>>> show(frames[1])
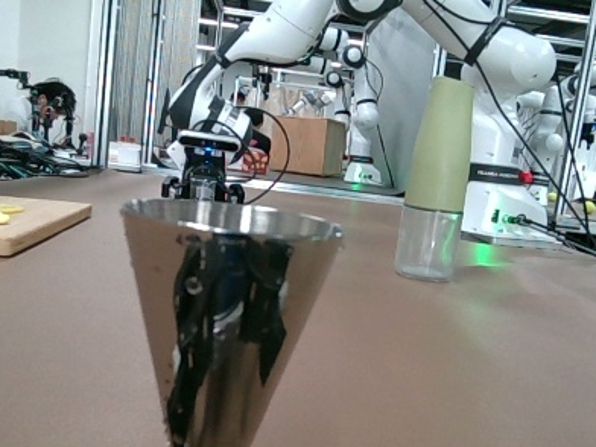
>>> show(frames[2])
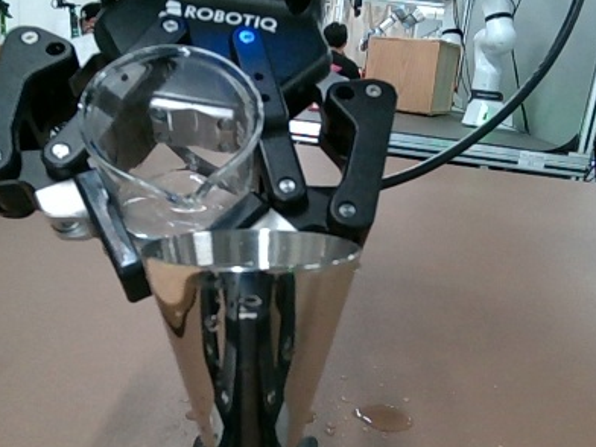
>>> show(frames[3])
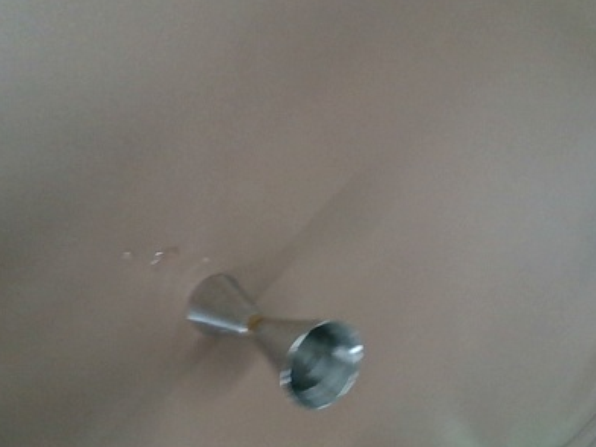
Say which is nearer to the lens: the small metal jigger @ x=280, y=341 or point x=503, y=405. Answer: the small metal jigger @ x=280, y=341
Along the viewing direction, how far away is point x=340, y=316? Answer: 45.5 centimetres
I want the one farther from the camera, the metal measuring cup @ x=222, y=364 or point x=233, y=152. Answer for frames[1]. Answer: point x=233, y=152
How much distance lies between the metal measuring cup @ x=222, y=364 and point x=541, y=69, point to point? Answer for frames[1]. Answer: 110.9 centimetres
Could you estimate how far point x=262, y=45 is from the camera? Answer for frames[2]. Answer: 20.3 centimetres
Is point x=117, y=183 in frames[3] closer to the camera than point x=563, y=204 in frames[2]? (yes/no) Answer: yes
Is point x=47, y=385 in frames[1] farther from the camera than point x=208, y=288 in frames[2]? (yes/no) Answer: yes
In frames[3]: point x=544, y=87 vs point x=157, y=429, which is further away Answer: point x=544, y=87
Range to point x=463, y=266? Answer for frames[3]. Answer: 53.3 centimetres
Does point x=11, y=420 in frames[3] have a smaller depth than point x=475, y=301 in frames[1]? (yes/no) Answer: yes
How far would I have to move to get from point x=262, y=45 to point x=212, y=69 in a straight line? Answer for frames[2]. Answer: 3.7 centimetres
